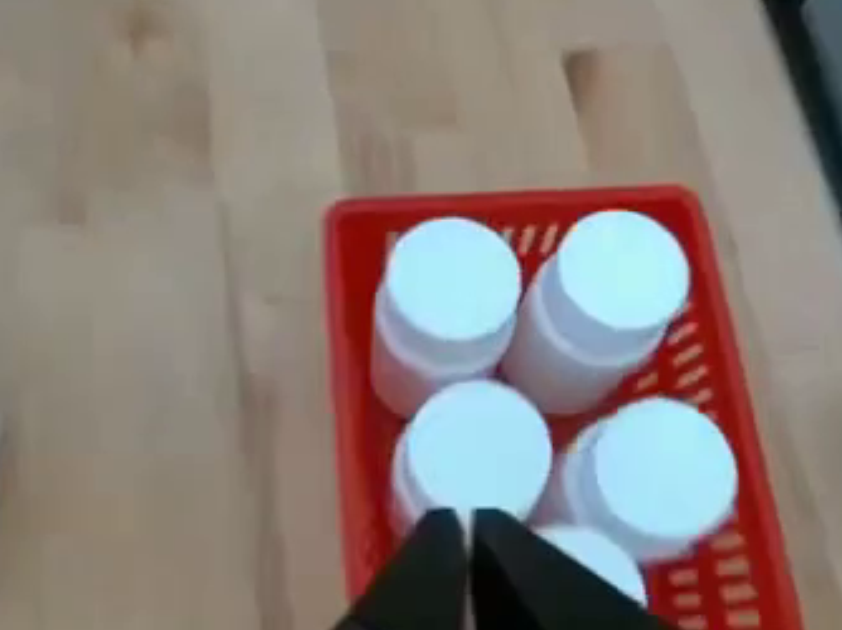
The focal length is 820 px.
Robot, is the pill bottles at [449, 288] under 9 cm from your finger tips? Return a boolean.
false
